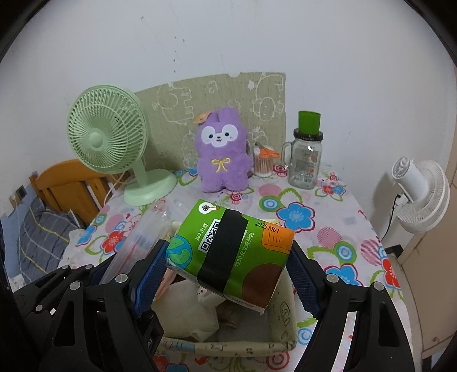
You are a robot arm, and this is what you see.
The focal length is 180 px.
Prompt: What is the camera-frame offset (left/right, up/down, forward/back) of the green-lidded jar at (303, 163) relative to the purple plush at (224, 164)?
Response: right by 18.3 centimetres / up by 0.2 centimetres / back by 2.9 centimetres

Prompt: With an aperture of 9 centimetres, is the gripper too narrow for the purple plush at (224, 164)? Reply YES or NO.
Response: YES

